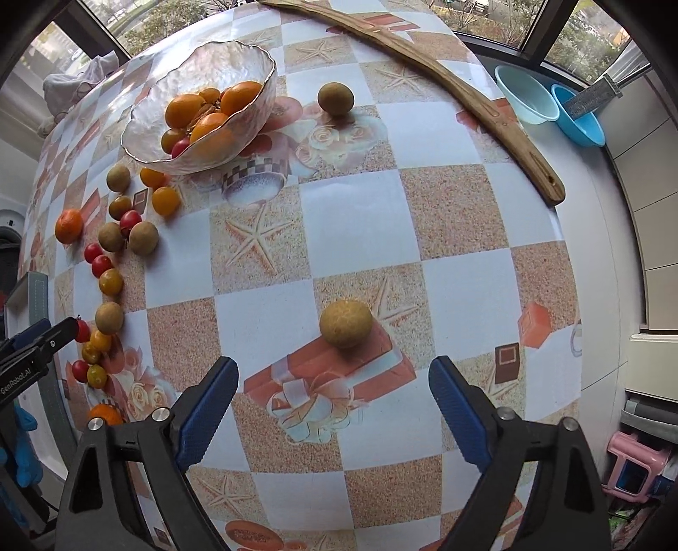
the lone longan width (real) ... 2.8 cm
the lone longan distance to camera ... 12.8 cm
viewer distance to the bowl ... 14.1 cm
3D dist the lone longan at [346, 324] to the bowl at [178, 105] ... 20.9 cm
